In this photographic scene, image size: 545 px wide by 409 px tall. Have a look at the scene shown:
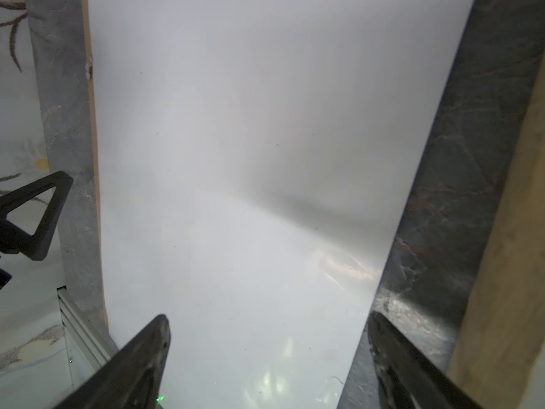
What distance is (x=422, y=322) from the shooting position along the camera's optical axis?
10.7 centimetres

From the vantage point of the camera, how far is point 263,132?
0.419 ft

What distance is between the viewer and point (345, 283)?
0.12 m

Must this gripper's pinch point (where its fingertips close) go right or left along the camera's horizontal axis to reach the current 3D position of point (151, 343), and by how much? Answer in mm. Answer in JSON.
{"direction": "left", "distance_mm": 42}

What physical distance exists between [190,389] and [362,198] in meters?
0.24

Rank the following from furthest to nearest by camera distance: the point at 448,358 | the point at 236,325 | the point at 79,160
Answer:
the point at 79,160
the point at 236,325
the point at 448,358

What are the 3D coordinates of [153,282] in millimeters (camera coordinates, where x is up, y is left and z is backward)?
(-72, 118, -230)

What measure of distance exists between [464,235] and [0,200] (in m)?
0.34

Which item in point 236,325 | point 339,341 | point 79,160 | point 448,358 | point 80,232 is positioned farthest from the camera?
point 80,232

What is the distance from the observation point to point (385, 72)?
0.304ft

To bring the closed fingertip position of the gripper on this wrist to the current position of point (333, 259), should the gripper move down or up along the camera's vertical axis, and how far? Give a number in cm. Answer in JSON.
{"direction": "up", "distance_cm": 2.0}

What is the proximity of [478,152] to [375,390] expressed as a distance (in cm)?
11.8

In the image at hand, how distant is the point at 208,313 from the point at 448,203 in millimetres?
175

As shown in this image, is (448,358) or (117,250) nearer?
(448,358)

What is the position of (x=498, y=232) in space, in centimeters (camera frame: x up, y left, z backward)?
(-0.9, -7.9, -8.3)

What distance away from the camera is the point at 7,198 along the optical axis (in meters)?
0.21

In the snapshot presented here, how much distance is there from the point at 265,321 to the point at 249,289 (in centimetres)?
2.2

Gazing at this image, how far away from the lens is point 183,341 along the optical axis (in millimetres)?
220

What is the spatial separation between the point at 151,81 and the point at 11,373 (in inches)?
24.13

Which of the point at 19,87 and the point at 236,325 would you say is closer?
the point at 236,325

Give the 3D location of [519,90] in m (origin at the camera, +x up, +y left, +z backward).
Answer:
(0.036, -0.082, -0.077)

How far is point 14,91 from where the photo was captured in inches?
13.76

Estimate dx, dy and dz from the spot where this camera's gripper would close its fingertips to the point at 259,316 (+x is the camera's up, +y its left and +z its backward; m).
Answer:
(-0.023, 0.006, -0.060)

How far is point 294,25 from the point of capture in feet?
0.35

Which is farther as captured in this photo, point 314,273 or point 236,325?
point 236,325

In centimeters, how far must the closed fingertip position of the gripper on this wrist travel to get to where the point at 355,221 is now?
6.0

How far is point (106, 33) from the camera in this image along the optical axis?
200mm
